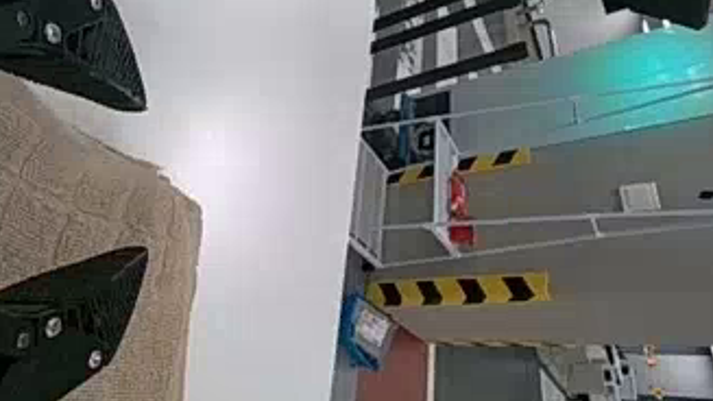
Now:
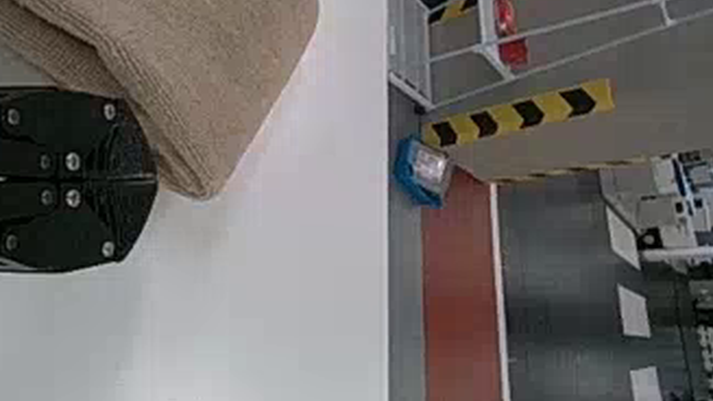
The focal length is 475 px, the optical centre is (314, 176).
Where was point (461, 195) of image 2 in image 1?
[399, 356]
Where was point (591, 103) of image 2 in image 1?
[530, 293]
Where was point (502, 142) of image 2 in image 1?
[445, 313]
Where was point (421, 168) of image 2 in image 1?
[364, 329]
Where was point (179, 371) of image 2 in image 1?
out of view
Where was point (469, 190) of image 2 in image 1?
[408, 352]
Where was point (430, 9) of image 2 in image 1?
[390, 171]
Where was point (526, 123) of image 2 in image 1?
[469, 300]
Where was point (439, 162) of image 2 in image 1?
[382, 324]
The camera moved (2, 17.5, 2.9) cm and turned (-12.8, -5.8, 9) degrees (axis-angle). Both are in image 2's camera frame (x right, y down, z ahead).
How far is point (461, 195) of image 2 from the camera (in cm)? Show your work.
Match in image 1: (399, 356)
Lens distortion: small
Corrected for the turn = (399, 356) rotated by (12.8, 5.8, -9) degrees = (462, 227)
Shift in y = 227 − 195 = 32 px
Pixels from centre = 227 − 176 = 51 px
Depth = (focal length × move down − pixels from centre × move ahead) / shift = (475 × 17.5 − 51 × 2.9) / 32 = (8312.5 − 147.9) / 32 = 8164.6 / 32 = 255.1 cm
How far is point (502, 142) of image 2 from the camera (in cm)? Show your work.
Match in image 1: (445, 313)
Lens distortion: small
Corrected for the turn = (445, 313) rotated by (12.8, 5.8, -9) degrees = (505, 181)
Shift in y = 181 − 142 = 39 px
Pixels from centre = 181 − 176 = 5 px
Depth = (focal length × move down − pixels from centre × move ahead) / shift = (475 × 17.5 − 5 × 2.9) / 39 = (8312.5 − 14.5) / 39 = 8298 / 39 = 212.8 cm
